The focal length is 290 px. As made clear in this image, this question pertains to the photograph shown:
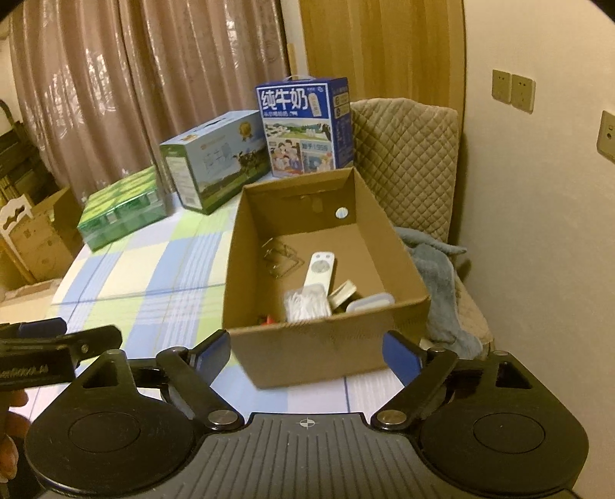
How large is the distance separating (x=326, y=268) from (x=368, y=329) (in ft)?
0.712

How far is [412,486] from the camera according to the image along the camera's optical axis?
37 millimetres

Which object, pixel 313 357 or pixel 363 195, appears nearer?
pixel 313 357

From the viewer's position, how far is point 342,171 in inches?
20.25

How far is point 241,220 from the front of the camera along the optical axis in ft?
1.522

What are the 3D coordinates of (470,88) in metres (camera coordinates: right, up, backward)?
(0.515, 0.560, -0.675)

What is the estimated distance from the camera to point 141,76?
1117 mm

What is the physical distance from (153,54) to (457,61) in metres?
1.472

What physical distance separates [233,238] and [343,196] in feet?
0.835

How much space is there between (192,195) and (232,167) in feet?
0.431

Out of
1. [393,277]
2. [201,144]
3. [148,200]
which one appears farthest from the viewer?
[148,200]

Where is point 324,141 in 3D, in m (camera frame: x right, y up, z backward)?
(0.042, 0.301, -0.653)

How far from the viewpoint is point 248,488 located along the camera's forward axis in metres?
0.037

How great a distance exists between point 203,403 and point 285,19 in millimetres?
1616

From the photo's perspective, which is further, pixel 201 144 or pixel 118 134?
pixel 118 134

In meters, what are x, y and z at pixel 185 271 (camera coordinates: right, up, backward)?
(-0.253, -0.012, -0.561)

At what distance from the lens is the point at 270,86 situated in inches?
24.52

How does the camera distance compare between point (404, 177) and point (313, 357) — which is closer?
point (313, 357)

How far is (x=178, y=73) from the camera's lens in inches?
48.62

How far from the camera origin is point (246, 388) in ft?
1.173

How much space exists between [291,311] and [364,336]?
0.114m

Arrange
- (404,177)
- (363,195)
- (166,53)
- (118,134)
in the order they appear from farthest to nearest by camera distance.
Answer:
(118,134) > (166,53) > (404,177) > (363,195)

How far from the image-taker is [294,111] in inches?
25.08
